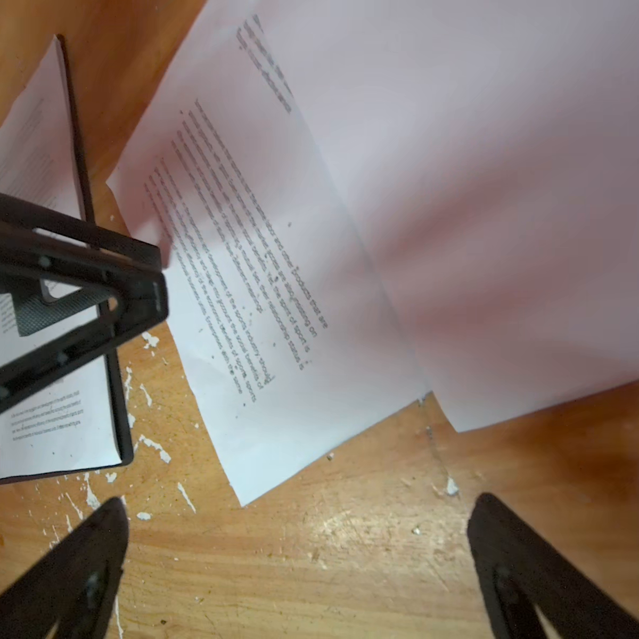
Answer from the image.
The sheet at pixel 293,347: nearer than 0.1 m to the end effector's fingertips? yes
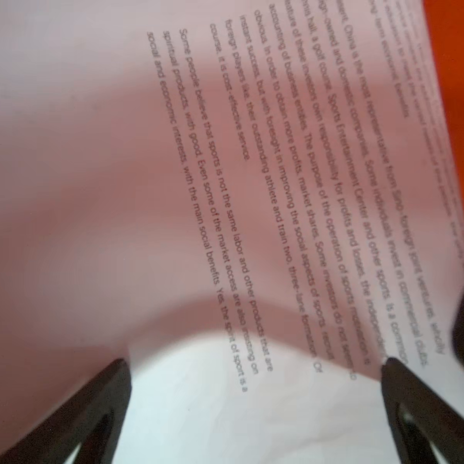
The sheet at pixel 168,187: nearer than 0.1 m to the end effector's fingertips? yes
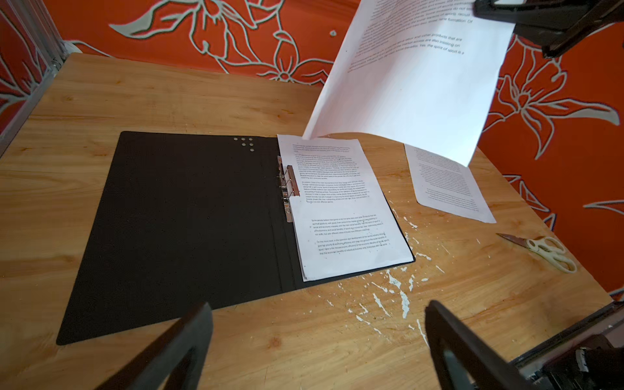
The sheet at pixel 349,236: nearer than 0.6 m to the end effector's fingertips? yes
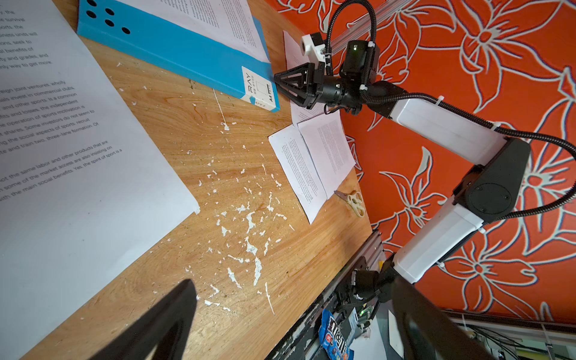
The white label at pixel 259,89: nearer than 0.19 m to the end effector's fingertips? no
